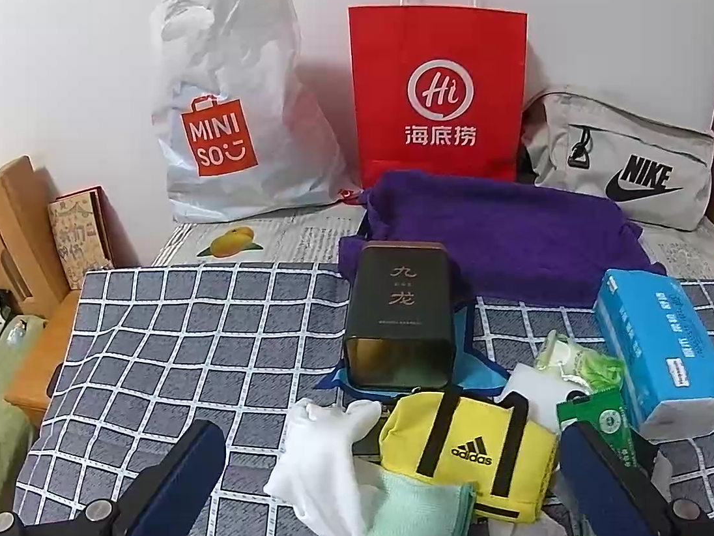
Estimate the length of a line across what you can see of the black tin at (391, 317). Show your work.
Actual span ~ 7.8 cm
Endpoints: (347, 316), (453, 319)
Span in pixels = sqrt((453 - 347)**2 + (319 - 316)**2) = 106 px
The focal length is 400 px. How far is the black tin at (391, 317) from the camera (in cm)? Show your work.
Depth = focal length * actual span / span in pixels = 400 * 7.8 / 106 = 29.4 cm
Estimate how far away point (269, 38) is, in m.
0.359
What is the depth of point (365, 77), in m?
0.457
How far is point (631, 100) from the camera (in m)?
0.562
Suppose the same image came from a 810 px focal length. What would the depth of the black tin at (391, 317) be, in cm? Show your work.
Depth = focal length * actual span / span in pixels = 810 * 7.8 / 106 = 59.6 cm
